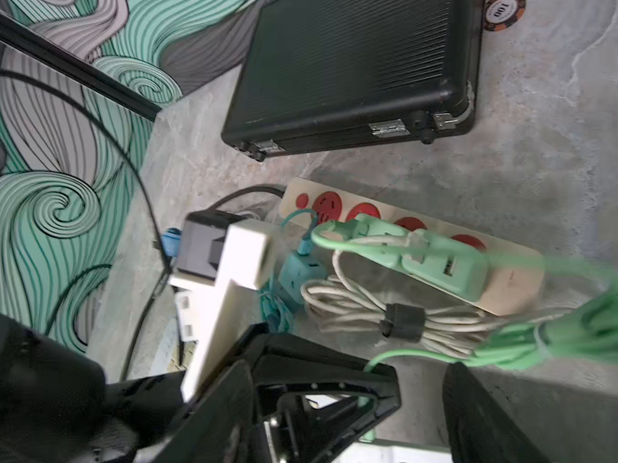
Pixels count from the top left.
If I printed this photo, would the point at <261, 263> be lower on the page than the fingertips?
No.

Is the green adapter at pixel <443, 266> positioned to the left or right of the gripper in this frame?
For the green adapter at pixel <443, 266>, it's right.

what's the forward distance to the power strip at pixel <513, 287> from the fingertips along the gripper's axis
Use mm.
It's 91 mm.

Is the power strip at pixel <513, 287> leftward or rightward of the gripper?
Right!

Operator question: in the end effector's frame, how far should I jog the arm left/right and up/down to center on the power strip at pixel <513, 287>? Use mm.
Move 107 mm to the right and 43 mm down.

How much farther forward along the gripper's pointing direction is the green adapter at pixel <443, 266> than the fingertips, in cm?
7.9 cm or so.

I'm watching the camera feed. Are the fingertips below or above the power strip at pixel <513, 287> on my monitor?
The fingertips appear below the power strip at pixel <513, 287> in the image.

